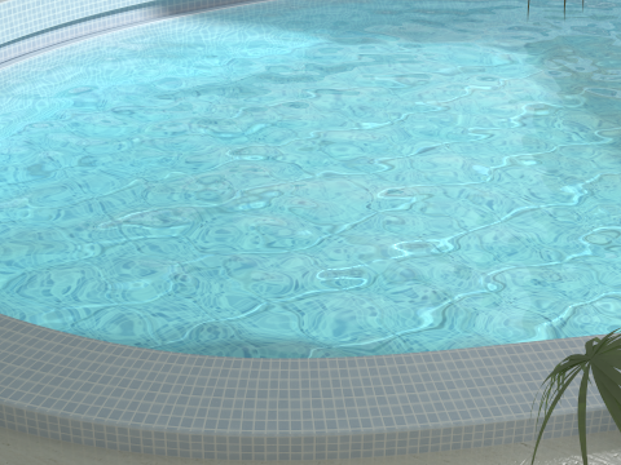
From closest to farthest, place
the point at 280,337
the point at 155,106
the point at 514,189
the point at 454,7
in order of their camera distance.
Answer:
the point at 280,337, the point at 514,189, the point at 155,106, the point at 454,7

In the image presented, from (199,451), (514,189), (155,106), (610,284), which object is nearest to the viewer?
(199,451)

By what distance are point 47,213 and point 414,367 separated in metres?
2.11

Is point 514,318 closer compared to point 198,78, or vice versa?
point 514,318

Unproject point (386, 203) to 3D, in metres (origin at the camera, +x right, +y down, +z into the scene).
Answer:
(0.32, -0.12, 4.83)

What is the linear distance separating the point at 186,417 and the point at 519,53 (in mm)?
4387

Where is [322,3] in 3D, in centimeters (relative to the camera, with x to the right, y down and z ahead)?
(9, -147, 752)

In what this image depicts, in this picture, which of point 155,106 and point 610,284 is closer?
point 610,284

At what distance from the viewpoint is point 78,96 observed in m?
5.88

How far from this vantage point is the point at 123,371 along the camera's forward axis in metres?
3.07

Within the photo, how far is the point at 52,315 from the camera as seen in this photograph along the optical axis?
397 centimetres

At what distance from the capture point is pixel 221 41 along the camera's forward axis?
6.73 metres

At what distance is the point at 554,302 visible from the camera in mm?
4097

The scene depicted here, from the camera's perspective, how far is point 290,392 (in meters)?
2.99

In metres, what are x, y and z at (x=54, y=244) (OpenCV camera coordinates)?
(-0.96, 0.05, 4.44)

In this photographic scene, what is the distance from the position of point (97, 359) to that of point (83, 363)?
39 millimetres

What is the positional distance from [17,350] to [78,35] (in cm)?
390

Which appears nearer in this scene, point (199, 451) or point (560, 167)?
point (199, 451)

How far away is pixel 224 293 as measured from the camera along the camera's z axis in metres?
4.12

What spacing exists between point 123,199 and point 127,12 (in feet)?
8.09

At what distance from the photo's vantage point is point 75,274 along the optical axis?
4.24 m

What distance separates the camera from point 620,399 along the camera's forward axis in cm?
185

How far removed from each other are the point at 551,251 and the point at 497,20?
3192mm
